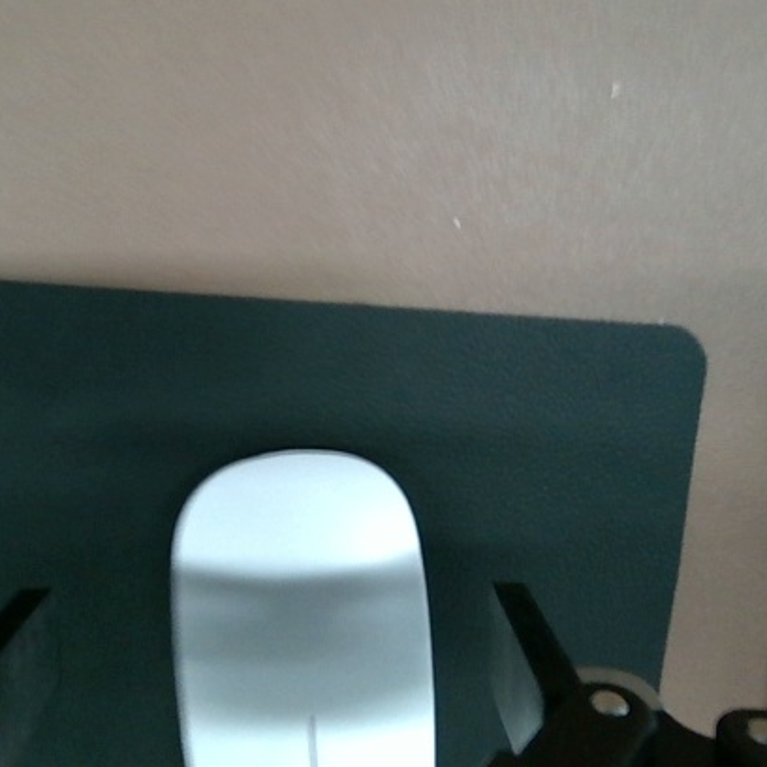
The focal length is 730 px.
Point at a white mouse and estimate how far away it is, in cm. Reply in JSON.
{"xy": [303, 619], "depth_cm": 16.9}
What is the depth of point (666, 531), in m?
0.19
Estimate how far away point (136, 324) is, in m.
0.17
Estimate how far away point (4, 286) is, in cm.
17.1
